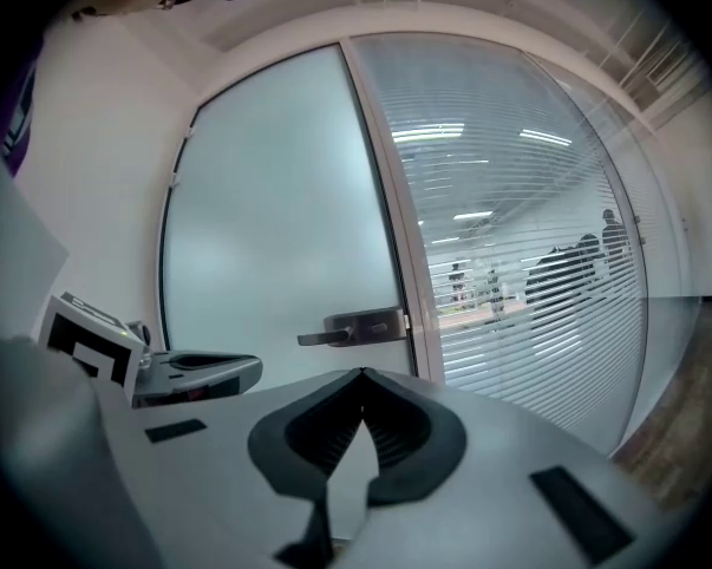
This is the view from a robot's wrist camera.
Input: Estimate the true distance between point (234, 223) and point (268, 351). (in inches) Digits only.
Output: 15.1
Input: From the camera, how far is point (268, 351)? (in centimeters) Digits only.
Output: 42.4
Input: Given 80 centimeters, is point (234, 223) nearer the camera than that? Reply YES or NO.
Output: YES
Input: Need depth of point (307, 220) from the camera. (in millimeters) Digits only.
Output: 420
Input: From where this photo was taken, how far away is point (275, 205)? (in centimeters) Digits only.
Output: 44.1
